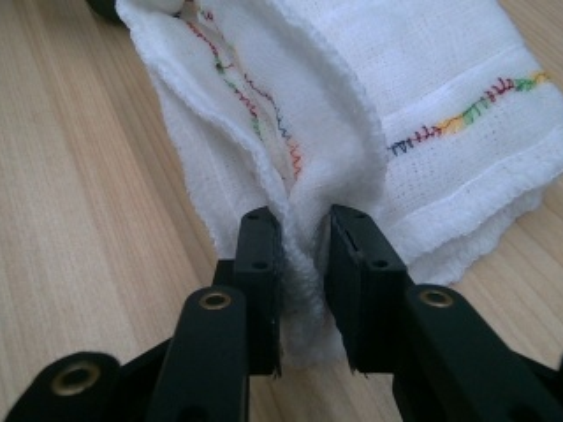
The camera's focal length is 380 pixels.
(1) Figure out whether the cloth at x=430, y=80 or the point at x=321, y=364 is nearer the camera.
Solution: For the point at x=321, y=364 versus the cloth at x=430, y=80, closer to the camera is the point at x=321, y=364.
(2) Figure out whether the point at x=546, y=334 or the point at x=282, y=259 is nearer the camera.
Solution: For the point at x=282, y=259 versus the point at x=546, y=334, closer to the camera is the point at x=282, y=259.
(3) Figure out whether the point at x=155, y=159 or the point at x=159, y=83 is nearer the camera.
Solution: For the point at x=159, y=83 versus the point at x=155, y=159, closer to the camera is the point at x=159, y=83.
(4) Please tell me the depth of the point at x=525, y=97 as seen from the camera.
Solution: The distance between the camera and the point at x=525, y=97 comes out to 12.1 centimetres.
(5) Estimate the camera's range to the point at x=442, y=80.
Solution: The distance between the lens and the point at x=442, y=80 is 12.3 centimetres.
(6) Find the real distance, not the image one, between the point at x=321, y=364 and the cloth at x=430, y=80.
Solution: Measured point to point, the point at x=321, y=364 and the cloth at x=430, y=80 are 9.3 centimetres apart.
